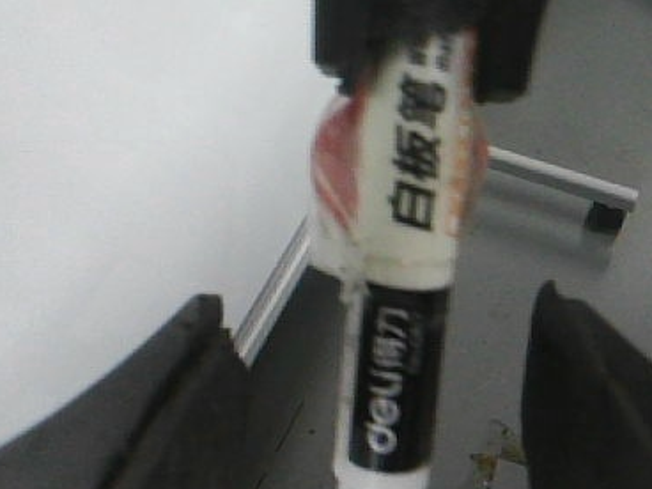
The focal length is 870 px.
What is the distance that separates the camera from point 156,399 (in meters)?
0.104

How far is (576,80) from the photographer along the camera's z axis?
1463 millimetres

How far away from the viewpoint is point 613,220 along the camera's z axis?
50.97 inches

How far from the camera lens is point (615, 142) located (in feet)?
4.538

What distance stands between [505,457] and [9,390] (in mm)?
838

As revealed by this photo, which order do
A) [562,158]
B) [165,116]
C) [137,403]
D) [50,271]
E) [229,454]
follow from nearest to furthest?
1. [137,403]
2. [229,454]
3. [50,271]
4. [165,116]
5. [562,158]

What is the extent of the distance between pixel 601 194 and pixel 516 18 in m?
1.221

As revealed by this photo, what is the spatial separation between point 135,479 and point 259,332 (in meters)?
0.389

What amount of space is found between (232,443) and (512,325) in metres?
1.131

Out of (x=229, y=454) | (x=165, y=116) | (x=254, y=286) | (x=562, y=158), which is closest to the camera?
(x=229, y=454)

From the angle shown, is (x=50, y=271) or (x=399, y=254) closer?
(x=399, y=254)

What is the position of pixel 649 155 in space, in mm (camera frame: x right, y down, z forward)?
(520, -143, 1363)

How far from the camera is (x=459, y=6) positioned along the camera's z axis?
10.4cm

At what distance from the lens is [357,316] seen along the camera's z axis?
4.89 inches

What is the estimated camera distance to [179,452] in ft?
0.349

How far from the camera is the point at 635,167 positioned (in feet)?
4.440

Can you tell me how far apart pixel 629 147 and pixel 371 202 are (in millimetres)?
1355

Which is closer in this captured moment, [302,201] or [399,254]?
[399,254]

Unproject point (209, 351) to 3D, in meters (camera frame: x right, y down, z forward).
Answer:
(-0.015, 0.014, 0.117)

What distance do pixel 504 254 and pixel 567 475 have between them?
120.5 cm

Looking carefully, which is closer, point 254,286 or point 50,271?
point 50,271

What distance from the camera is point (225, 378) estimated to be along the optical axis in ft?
0.393

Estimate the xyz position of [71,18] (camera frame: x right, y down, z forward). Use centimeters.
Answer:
(-11.5, -10.3, 39.8)
